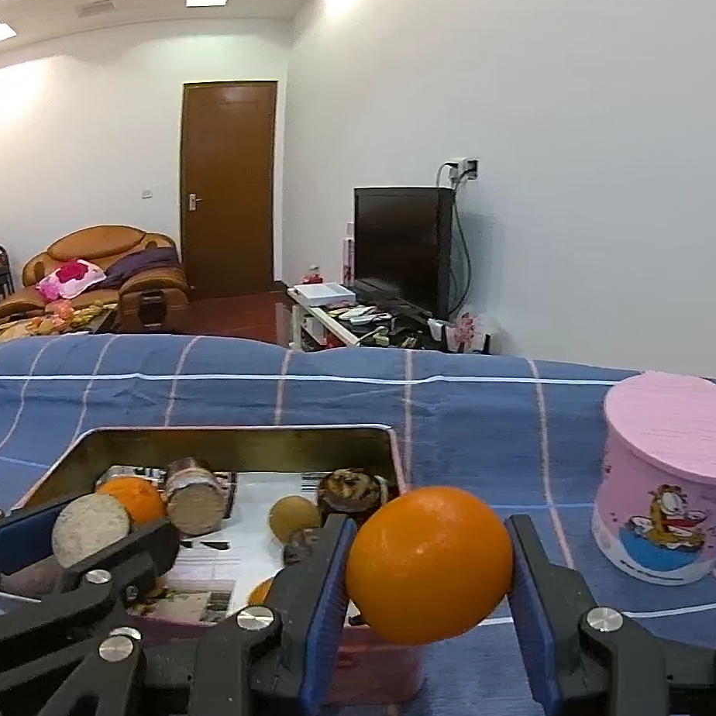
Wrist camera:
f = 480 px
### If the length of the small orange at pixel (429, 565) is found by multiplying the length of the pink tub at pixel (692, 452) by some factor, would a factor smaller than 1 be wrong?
no

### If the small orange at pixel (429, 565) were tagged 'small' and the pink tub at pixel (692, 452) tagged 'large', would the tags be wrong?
no

